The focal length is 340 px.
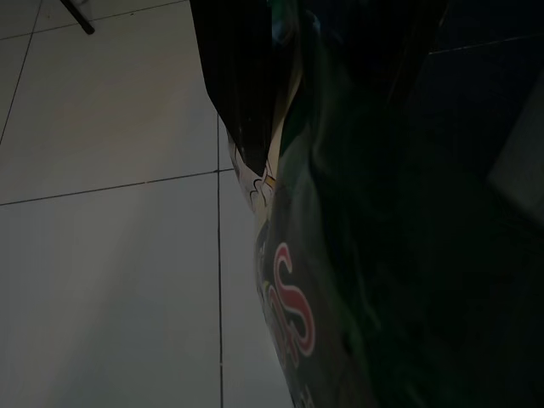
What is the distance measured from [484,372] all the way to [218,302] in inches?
22.15

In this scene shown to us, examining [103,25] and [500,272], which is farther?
[103,25]

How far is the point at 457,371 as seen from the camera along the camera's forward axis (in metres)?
0.06

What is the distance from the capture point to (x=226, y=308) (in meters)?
0.59

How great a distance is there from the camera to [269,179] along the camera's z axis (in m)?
0.09

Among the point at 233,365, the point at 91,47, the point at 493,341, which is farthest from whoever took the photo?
the point at 91,47

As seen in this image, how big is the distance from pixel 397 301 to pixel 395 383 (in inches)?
0.68

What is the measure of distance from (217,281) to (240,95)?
562 mm

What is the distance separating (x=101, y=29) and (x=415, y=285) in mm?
1055

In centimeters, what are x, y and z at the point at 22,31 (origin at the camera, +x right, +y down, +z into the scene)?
(-69.8, -49.8, 93.5)

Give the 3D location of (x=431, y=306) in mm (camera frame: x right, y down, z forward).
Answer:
(30, 18, 63)

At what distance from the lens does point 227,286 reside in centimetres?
59.9

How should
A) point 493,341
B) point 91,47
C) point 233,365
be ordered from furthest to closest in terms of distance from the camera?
point 91,47 > point 233,365 > point 493,341

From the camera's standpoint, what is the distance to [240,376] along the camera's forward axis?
1.785 ft

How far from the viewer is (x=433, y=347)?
2.47 inches

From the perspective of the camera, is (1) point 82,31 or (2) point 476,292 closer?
(2) point 476,292

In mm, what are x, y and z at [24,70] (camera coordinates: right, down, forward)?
(-651, -367, 877)

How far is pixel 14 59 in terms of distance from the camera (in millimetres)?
900

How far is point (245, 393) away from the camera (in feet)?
1.75

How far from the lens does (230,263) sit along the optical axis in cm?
61.2

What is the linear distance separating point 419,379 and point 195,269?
0.59 meters

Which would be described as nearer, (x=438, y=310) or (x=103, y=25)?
(x=438, y=310)
